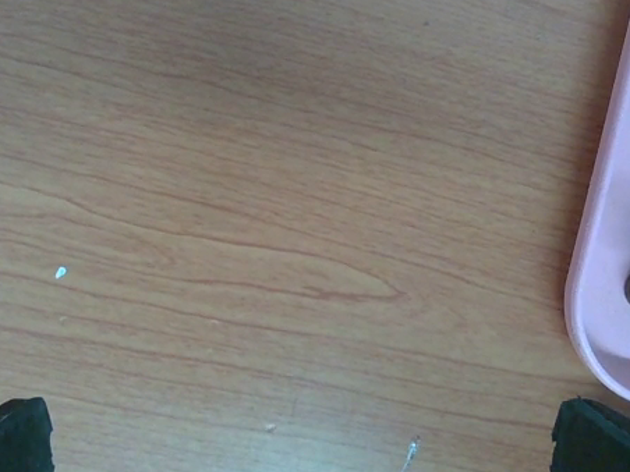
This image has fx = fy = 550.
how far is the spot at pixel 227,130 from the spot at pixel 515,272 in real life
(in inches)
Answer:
4
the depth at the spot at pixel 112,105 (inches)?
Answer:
7
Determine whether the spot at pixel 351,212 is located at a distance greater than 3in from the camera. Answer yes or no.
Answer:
yes
